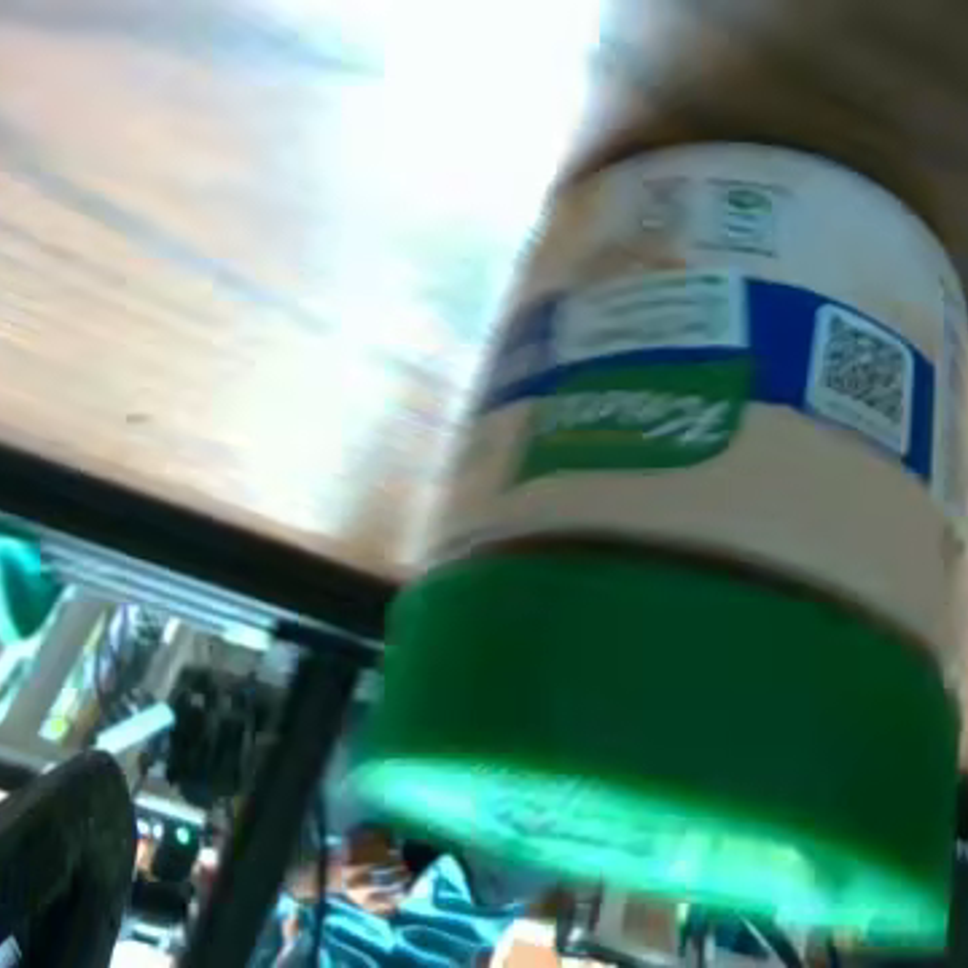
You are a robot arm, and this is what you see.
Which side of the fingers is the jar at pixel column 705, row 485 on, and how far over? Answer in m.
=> Right: 0.016 meters.
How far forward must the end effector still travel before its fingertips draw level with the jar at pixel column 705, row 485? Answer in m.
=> 0.008 meters.
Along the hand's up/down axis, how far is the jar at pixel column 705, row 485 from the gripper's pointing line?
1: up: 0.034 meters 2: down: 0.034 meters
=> 1: up: 0.034 meters
